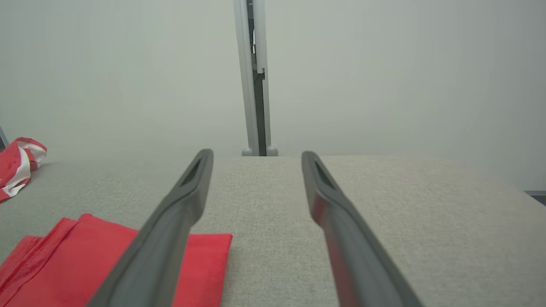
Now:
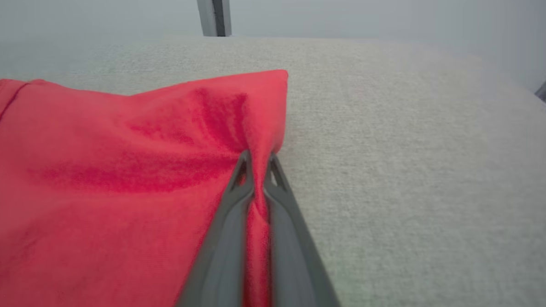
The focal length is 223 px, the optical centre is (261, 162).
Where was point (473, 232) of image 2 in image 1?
[477, 302]
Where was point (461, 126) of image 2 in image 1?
[463, 227]
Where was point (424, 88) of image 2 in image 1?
[432, 198]
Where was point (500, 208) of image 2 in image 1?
[496, 286]
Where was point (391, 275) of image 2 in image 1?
out of view
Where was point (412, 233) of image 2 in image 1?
[436, 303]
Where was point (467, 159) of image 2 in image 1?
[469, 252]
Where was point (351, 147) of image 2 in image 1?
[386, 244]
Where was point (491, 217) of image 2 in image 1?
[490, 292]
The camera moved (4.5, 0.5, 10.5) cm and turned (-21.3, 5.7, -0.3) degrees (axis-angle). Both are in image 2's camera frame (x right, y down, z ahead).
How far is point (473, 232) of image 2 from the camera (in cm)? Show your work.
Match in image 1: (477, 302)
Lens distortion: too large to triangulate
Depth by eye ≈ 11.7 cm
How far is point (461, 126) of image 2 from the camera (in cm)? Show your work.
Match in image 1: (463, 227)
Lens distortion: too large to triangulate
Depth by eye ≈ 17.4 cm
